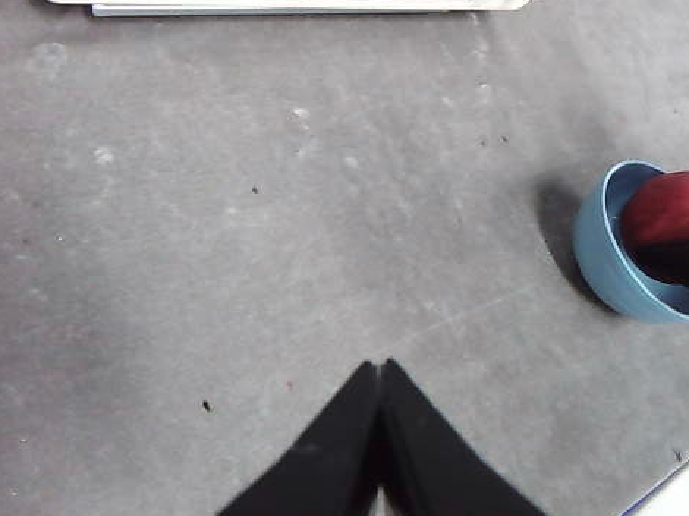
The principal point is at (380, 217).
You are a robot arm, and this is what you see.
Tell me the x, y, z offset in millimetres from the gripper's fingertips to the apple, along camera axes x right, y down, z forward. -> (193, -37, 317)
